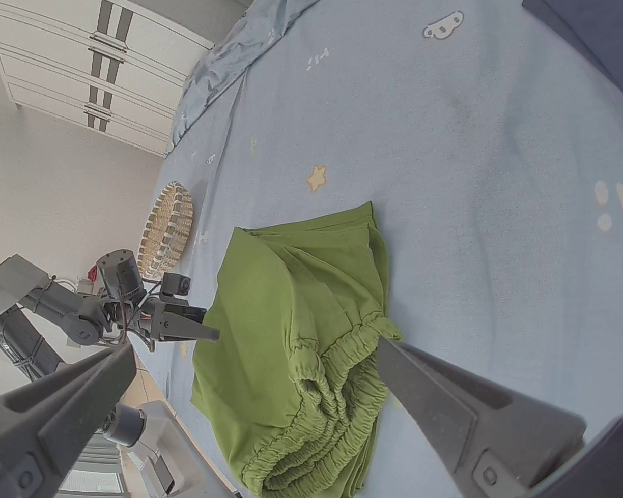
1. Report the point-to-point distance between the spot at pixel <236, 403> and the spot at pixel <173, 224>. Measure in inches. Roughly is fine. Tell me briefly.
About 16 inches, straight-line.
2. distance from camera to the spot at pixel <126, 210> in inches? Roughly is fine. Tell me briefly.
104 inches from the camera.
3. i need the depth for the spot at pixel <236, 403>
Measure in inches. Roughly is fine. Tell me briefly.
Somewhere near 10 inches.
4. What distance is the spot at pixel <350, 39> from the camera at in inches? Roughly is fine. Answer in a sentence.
Its depth is about 13 inches.
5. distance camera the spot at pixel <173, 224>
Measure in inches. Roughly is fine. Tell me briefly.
About 21 inches.
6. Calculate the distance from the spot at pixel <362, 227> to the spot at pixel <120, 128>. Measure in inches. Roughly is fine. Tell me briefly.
Roughly 99 inches.
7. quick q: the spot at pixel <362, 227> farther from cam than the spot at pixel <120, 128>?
Nope.
